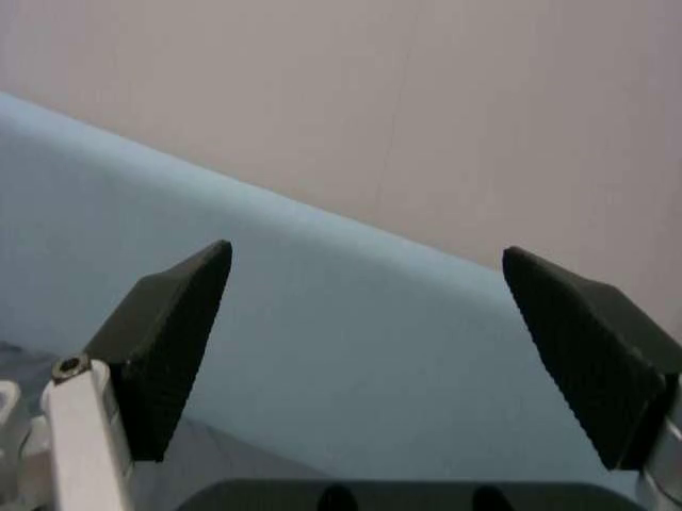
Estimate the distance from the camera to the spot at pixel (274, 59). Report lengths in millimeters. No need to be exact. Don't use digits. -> seven hundred twenty-seven millimetres
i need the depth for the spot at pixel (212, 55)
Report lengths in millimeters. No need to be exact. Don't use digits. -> seven hundred thirty-six millimetres
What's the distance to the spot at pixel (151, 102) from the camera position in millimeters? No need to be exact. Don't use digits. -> seven hundred sixty-six millimetres
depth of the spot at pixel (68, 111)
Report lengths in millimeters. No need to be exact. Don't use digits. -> seven hundred eighty-three millimetres
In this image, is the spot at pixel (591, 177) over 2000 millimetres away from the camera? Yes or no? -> no
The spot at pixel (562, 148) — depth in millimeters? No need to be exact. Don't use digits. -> seven hundred eleven millimetres
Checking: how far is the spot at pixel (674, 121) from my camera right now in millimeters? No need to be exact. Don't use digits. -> six hundred eighty-three millimetres
